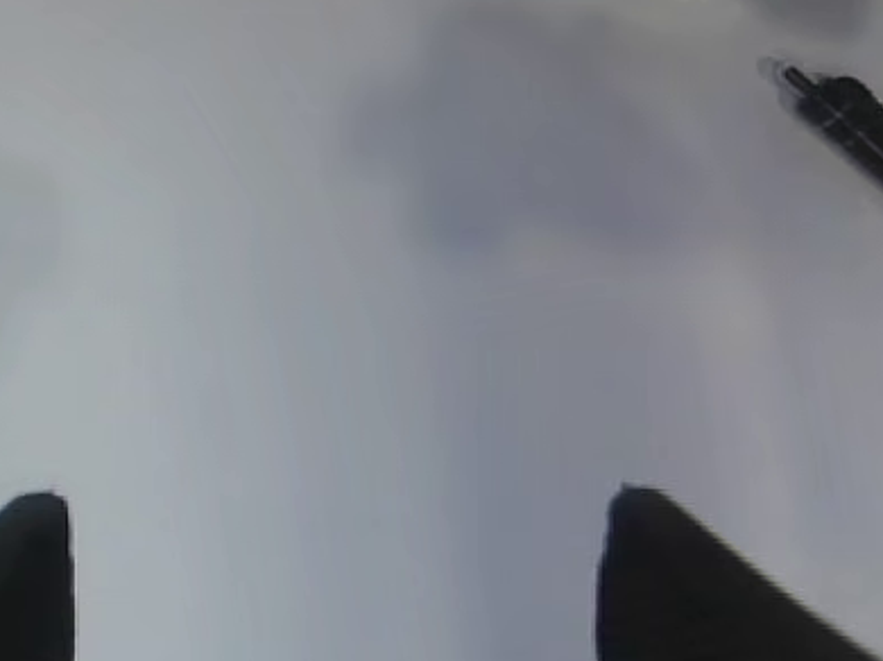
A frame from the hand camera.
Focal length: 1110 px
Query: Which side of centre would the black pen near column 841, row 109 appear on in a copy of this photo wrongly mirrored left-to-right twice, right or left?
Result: Right
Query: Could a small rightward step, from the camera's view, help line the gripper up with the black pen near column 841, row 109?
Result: Yes
